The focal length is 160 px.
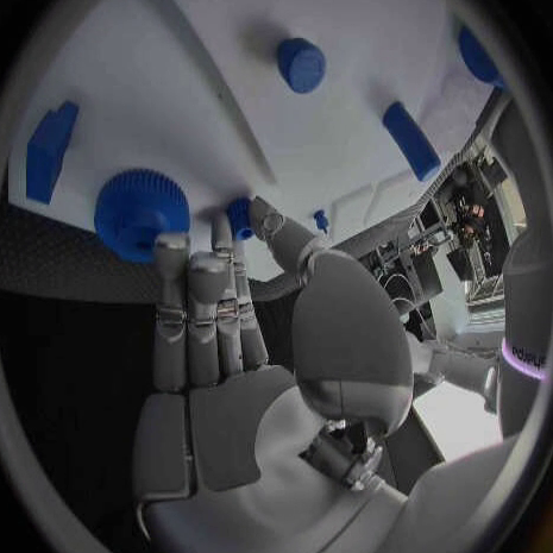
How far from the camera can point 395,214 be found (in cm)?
29.7

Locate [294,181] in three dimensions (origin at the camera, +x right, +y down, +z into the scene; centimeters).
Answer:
(1.3, -5.5, 10.7)

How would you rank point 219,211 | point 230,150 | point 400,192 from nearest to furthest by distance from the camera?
point 230,150 < point 219,211 < point 400,192

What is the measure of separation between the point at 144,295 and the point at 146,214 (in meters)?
0.18

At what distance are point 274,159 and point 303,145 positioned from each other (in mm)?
19

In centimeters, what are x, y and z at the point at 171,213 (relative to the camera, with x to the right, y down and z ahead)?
(-5.8, -2.8, 7.5)

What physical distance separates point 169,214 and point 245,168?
0.05m

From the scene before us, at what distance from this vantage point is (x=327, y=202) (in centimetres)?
16.1

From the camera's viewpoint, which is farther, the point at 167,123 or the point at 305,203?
the point at 305,203

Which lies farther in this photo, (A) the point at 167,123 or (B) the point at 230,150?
(B) the point at 230,150

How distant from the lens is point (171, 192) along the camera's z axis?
7.1cm

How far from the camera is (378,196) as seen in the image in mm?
174

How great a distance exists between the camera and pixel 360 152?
0.10 metres

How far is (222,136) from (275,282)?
0.38 meters

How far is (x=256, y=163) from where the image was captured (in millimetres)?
90

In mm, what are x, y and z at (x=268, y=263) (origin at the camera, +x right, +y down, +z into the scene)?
(-14, -18, 268)

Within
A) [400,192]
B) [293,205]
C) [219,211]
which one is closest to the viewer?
[219,211]

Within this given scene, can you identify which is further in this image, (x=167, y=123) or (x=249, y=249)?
(x=249, y=249)

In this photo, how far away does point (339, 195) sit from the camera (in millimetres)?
154

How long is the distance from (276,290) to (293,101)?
516mm

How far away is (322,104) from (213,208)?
9.0 centimetres

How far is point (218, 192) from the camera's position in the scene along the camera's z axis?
9.7 cm

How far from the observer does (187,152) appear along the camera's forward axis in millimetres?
64
